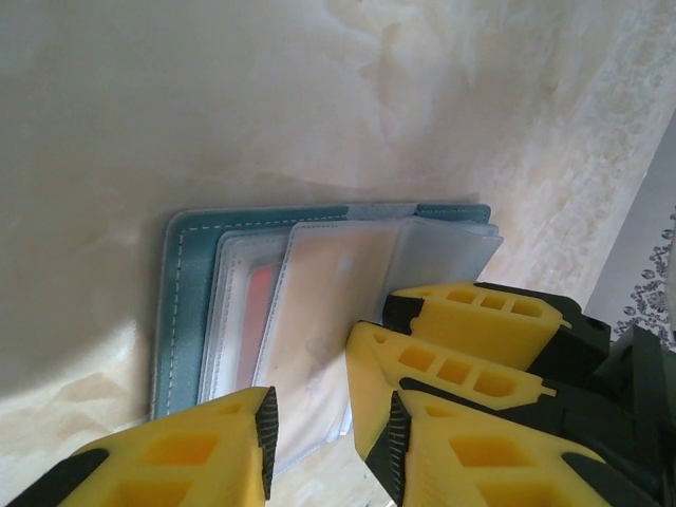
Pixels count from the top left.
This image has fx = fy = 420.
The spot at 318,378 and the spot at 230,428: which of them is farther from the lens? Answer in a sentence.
It would be the spot at 318,378.
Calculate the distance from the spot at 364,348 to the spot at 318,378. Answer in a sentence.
It comes to 2.7 centimetres.
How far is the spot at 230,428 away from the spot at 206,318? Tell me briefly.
Estimated: 4.0 centimetres.
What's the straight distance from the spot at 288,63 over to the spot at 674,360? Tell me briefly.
About 14.5 centimetres.
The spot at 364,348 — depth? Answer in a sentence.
The spot at 364,348 sits about 13.7 centimetres away.
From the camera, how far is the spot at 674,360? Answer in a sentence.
The depth is 12.9 centimetres.
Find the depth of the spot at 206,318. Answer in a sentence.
It's about 10.5 centimetres away.
